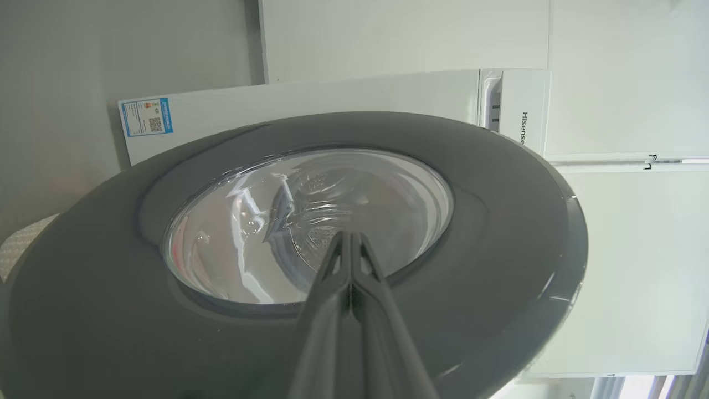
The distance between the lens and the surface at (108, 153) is 477 millimetres.
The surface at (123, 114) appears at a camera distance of 476 millimetres.
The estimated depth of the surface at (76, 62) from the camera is 405 millimetres.
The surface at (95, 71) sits 440 millimetres from the camera.
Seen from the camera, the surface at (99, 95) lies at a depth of 453 millimetres.
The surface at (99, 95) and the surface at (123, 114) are 46 millimetres apart.
